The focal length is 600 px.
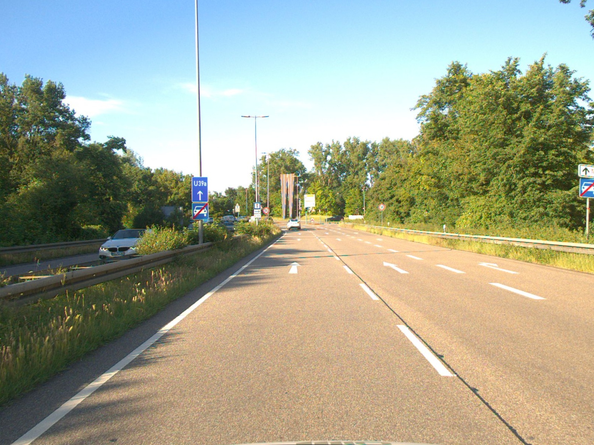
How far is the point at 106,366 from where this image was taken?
644cm

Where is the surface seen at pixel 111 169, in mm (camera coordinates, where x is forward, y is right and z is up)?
(70444, -21631, 5916)

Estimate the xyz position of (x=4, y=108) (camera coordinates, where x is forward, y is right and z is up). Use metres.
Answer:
(61.23, -29.53, 10.95)

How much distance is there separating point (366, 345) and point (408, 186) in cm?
5896

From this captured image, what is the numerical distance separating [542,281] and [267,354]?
10624mm

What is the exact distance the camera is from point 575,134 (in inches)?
1253

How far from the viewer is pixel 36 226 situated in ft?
124

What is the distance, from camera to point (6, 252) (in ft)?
90.4

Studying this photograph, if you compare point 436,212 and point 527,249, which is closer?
point 527,249

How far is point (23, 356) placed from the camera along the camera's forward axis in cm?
596

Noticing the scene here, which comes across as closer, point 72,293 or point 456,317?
point 72,293

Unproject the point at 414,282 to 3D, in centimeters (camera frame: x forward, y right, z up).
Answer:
(1517, 298, -146)

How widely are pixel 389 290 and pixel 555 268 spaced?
28.3 ft

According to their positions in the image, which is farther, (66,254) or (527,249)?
(66,254)

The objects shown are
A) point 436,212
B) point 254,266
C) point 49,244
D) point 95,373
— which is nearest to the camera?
point 95,373

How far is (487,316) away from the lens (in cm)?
984

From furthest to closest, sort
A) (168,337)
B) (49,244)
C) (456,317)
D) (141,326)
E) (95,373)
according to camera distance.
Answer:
(49,244)
(456,317)
(141,326)
(168,337)
(95,373)

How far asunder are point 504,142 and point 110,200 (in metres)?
49.9

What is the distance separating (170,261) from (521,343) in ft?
33.5

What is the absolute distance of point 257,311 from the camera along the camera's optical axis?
34.4 ft

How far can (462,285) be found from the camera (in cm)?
1443

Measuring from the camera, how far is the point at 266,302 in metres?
11.5

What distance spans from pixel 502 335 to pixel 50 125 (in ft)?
225
